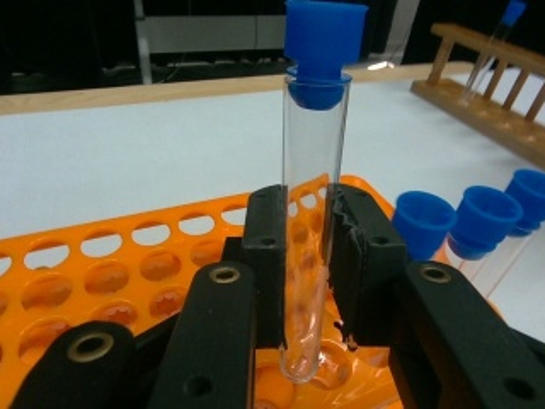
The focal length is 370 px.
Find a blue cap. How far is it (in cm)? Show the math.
Location: (489, 210)
Endpoints: (460, 206), (501, 239)
Apparent span = sqrt((501 - 460)**2 + (239 - 206)**2) = 53 px
Physical span ~ 1.5 cm
Depth = focal length * physical span / apparent span = 370 * 1.5 / 53 = 10.5 cm
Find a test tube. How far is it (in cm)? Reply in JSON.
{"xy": [324, 24], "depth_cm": 6.0}
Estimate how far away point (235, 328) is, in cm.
5.8
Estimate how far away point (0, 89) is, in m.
1.51
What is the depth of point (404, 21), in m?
2.64
